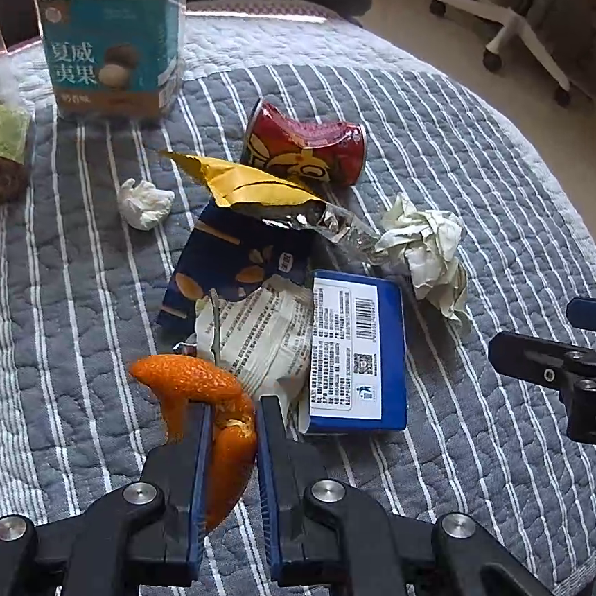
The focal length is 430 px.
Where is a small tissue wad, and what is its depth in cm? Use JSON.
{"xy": [145, 202], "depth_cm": 26.0}
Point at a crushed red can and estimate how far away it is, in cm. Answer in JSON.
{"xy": [304, 146], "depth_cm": 26.2}
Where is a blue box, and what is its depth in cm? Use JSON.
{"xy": [356, 354], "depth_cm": 22.4}
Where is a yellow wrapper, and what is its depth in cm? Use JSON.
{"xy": [249, 181], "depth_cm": 20.3}
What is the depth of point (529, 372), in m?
0.143
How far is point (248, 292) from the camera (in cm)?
23.2
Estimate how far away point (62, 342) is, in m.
0.229
